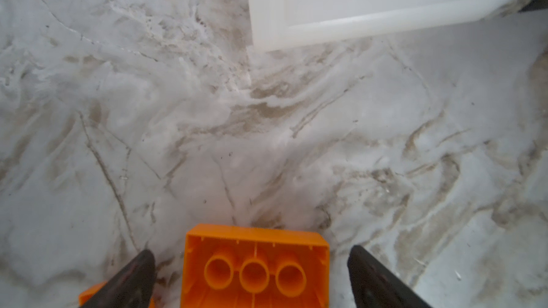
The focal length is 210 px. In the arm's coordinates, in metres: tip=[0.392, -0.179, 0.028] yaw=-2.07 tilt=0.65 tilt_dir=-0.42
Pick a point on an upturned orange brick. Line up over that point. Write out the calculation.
Upturned orange brick: pixel (256, 275)
Where the gripper would land: (248, 264)
Error right in the picture ≈ 0.003 m
Error up in the picture ≈ -0.005 m
Picture right, in the arm's axes = (cos(yaw), sin(yaw)) = (cos(-2.07), sin(-2.07)) = (-0.479, -0.878)
Picture up, in the arm's axes = (-sin(yaw), cos(yaw)) = (0.878, -0.479)
Move = error right × picture right + error up × picture up = 0.003 × (-0.479, -0.878) + (-0.005) × (0.878, -0.479) = (-0.006, 0.000) m
New position = tip + move = (0.392, -0.179) + (-0.006, 0.000) = (0.386, -0.179) m
Length of the move = √((-0.006)² + 0.000²) = 0.006 m
Lined up before moving (within 0.02 m)? 0.006 < 0.02, so yes
